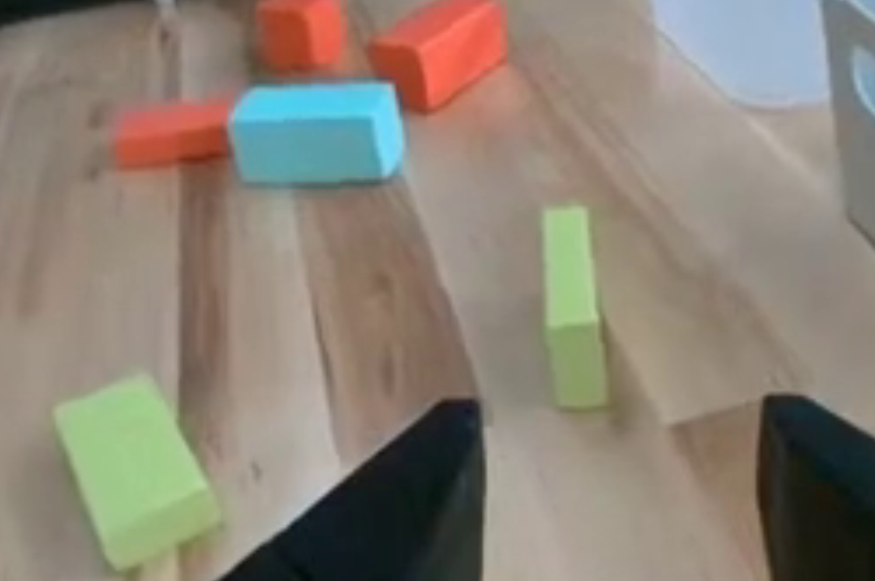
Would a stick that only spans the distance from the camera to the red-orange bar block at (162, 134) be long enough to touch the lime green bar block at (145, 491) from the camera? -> yes
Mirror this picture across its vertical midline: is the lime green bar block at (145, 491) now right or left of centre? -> right
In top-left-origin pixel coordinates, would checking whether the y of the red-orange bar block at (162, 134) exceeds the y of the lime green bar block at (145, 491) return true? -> no
